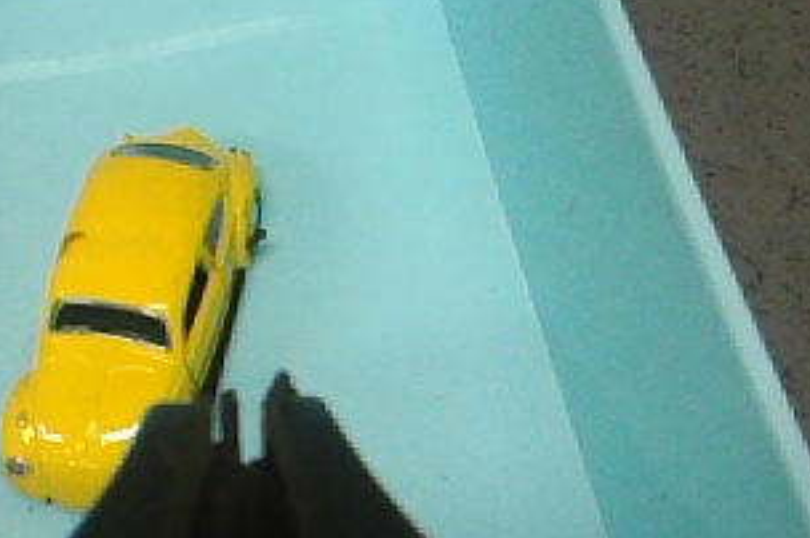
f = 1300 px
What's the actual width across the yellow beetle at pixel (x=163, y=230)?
Looks like 4.5 cm.
